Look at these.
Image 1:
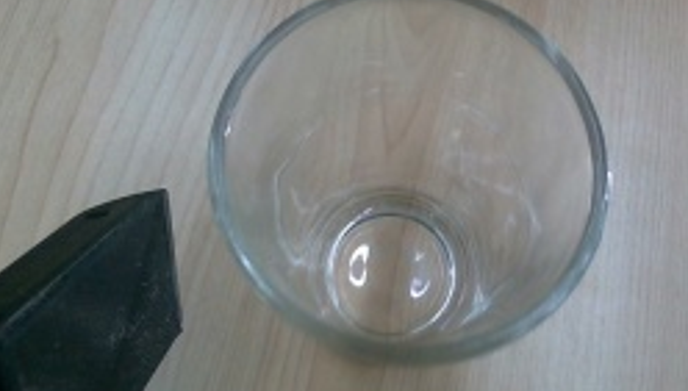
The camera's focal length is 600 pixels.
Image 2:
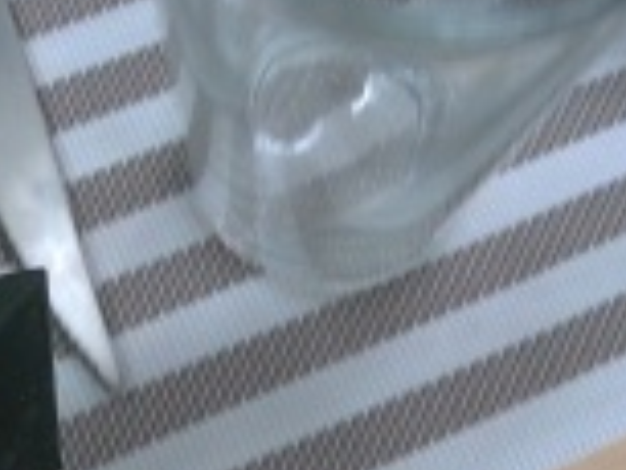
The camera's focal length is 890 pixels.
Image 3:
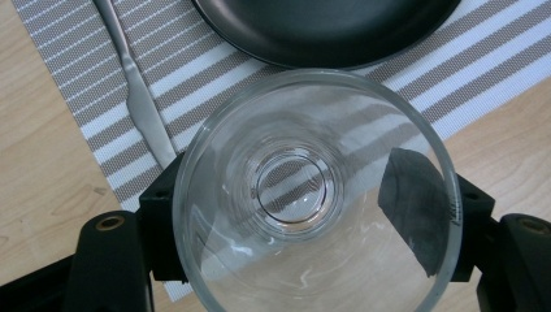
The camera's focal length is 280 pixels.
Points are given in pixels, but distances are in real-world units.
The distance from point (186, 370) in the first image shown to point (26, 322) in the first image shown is 0.136 m.
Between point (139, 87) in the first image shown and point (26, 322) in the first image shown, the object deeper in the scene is point (139, 87) in the first image shown.
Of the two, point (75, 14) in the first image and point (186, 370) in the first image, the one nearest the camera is point (186, 370) in the first image.
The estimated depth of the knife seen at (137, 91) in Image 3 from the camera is 0.215 m.
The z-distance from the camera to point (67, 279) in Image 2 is 0.176 m.
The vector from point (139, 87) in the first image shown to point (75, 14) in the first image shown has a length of 0.040 m.
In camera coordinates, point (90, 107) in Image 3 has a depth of 0.218 m.
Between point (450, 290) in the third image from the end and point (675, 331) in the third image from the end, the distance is 0.076 m.
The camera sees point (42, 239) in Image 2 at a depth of 0.178 m.
